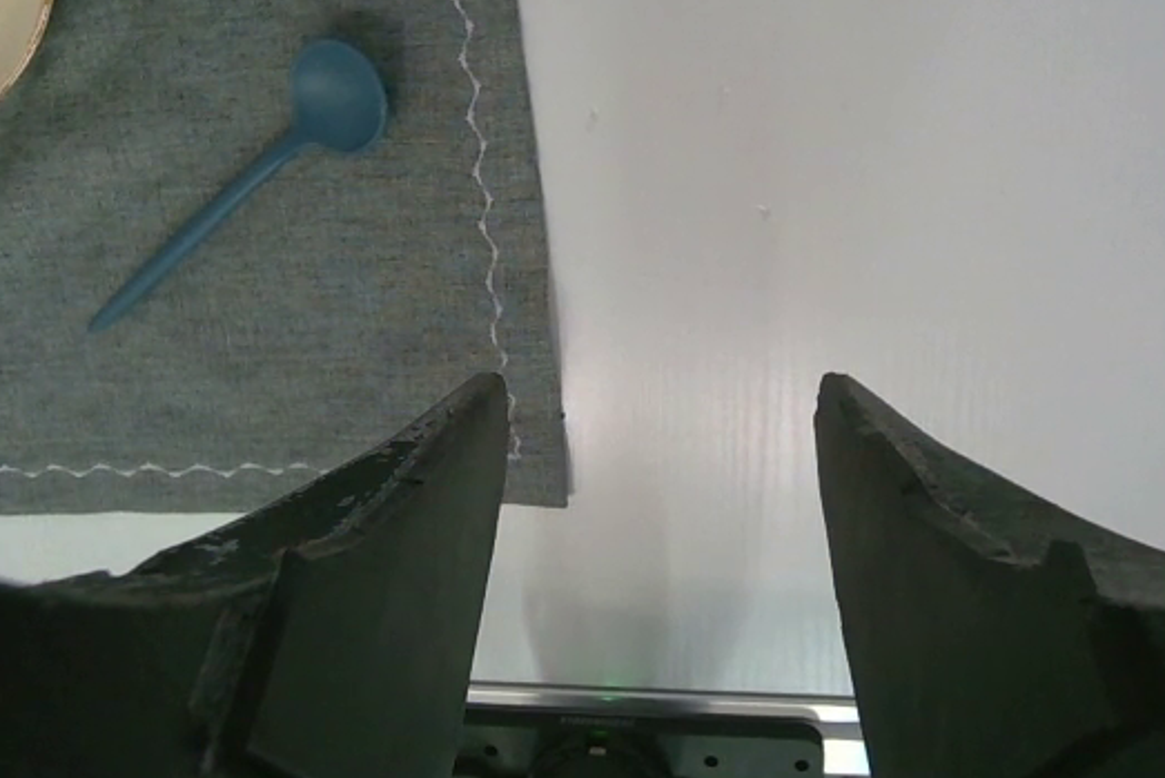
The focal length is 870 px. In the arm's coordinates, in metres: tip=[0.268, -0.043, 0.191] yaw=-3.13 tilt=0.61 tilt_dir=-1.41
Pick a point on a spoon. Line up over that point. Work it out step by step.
Spoon: at (339, 99)
Where the gripper would land: (712, 191)
Gap right in the picture ≈ -0.135 m
Gap up in the picture ≈ 0.034 m
Picture right, in the arm's axes = (cos(yaw), sin(yaw)) = (cos(-3.13), sin(-3.13)) = (-1.000, -0.012)
Picture up, in the arm's axes = (-sin(yaw), cos(yaw)) = (0.012, -1.000)
Move = gap right × picture right + gap up × picture up = -0.135 × (-1.000, -0.012) + 0.034 × (0.012, -1.000) = (0.135, -0.032) m
New position = tip + move = (0.268, -0.043) + (0.135, -0.032) = (0.403, -0.075) m
Distance to move = √(0.135² + (-0.032)²) = 0.139 m
Lined up before moving (within 0.02 m)? 0.139 ≥ 0.02, so no
